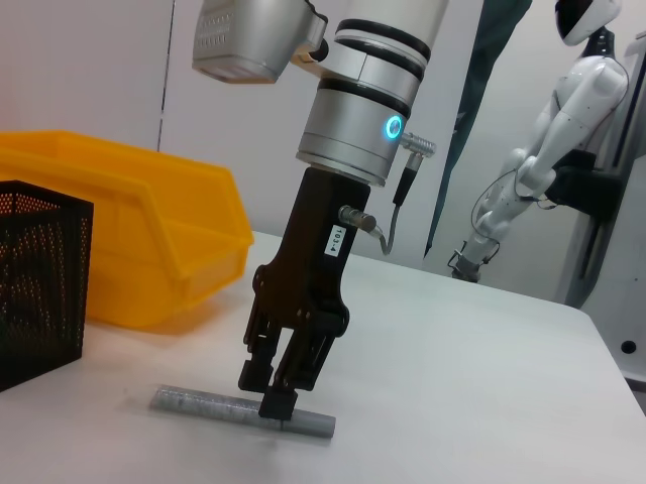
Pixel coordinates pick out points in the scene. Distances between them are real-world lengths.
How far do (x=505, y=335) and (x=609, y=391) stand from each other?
0.374 ft

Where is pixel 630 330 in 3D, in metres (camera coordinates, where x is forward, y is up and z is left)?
(2.001, -0.277, -1.011)

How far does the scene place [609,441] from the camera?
44.7 cm

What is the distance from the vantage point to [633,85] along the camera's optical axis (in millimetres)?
1873

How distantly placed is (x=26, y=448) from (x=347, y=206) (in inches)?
8.27

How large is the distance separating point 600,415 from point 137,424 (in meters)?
0.348

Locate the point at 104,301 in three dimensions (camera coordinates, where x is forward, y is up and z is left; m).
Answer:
(0.476, -0.044, 0.163)

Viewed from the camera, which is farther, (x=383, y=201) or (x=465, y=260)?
(x=465, y=260)

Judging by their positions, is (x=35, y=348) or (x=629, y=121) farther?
(x=629, y=121)

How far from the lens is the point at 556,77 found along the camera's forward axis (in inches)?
90.67

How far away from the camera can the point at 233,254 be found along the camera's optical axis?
1.755ft

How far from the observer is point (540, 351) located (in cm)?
59.7

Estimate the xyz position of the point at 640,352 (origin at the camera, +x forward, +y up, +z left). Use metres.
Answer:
(2.015, -0.351, -1.051)

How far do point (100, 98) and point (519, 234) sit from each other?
75.20 inches

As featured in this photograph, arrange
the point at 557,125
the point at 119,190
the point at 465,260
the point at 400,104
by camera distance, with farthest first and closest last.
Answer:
the point at 465,260, the point at 557,125, the point at 119,190, the point at 400,104

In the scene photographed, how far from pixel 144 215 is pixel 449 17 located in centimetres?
54.1

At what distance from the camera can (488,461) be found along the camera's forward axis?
391 millimetres

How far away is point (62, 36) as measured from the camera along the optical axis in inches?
32.89

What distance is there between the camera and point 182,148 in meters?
0.877

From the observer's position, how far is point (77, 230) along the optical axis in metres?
0.387

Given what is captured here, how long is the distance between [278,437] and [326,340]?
8.4cm

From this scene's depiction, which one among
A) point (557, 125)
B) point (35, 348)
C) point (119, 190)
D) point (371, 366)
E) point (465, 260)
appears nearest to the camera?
point (35, 348)
